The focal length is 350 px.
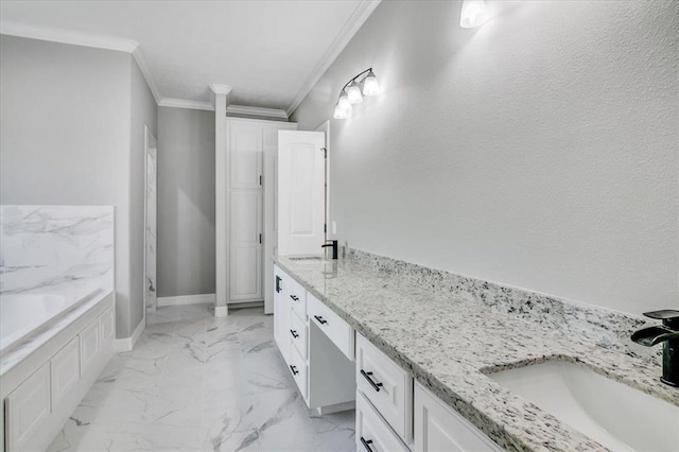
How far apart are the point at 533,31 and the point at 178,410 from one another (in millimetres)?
2662

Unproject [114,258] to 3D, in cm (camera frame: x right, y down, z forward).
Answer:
(-199, 28, 309)

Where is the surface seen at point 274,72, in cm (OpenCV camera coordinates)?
(-69, -163, 373)

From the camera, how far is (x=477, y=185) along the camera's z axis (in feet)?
4.84

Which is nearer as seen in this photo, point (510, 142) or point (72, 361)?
point (510, 142)

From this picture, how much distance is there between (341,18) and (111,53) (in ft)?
6.81

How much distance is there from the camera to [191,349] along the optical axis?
318 centimetres

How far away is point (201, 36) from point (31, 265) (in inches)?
93.5

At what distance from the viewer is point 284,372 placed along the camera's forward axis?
8.86 ft

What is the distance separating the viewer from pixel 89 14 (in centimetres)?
268

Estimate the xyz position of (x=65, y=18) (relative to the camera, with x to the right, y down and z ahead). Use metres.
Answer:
(-2.14, -1.62, 2.74)

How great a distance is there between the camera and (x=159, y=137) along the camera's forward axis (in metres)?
4.64

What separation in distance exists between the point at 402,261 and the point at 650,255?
4.00 ft

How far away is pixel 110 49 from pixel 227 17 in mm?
1228

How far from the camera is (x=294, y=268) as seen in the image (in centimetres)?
233

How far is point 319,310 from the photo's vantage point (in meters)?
1.69

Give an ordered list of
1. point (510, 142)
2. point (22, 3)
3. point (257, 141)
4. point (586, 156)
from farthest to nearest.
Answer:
point (257, 141)
point (22, 3)
point (510, 142)
point (586, 156)

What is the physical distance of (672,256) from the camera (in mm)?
844

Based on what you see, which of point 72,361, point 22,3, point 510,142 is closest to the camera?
point 510,142

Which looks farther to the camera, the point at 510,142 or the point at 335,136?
the point at 335,136

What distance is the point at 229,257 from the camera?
14.5ft

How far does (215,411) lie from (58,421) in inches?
32.8

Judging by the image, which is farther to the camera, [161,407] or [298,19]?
[298,19]
